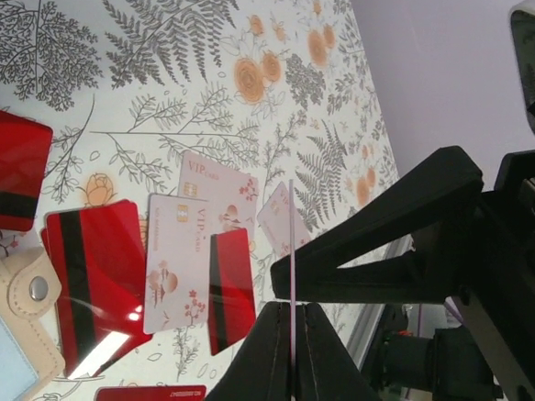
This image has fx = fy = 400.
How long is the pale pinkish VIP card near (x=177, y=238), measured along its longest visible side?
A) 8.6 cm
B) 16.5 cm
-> A
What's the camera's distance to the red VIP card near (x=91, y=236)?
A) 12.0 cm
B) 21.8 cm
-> B
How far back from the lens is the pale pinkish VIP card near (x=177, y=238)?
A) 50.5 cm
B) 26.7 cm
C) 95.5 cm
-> B
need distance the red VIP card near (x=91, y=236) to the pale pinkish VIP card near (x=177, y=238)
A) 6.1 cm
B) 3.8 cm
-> A
